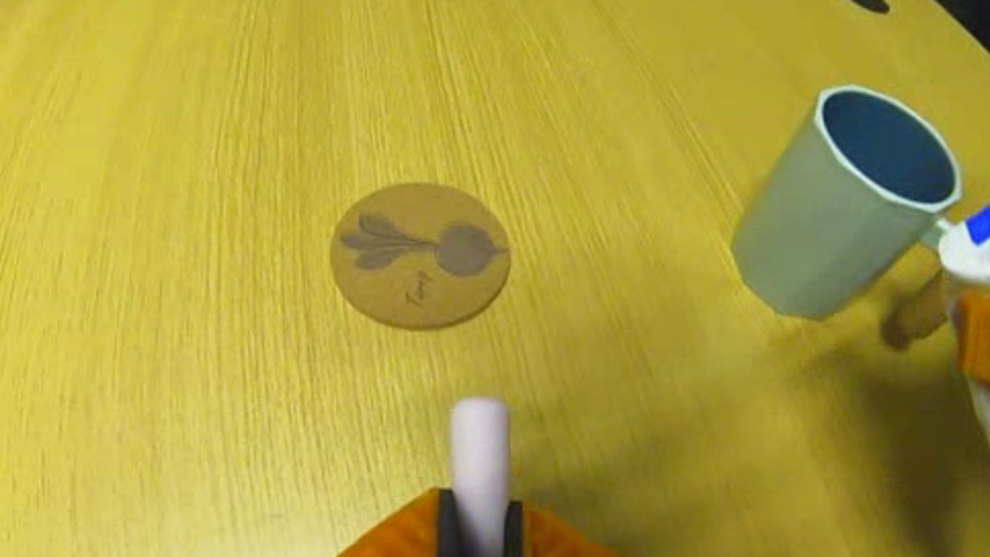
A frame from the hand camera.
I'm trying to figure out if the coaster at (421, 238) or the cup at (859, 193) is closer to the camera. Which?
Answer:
cup
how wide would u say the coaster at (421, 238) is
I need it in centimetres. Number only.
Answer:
6.8
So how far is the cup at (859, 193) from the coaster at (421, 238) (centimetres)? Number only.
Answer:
16.0
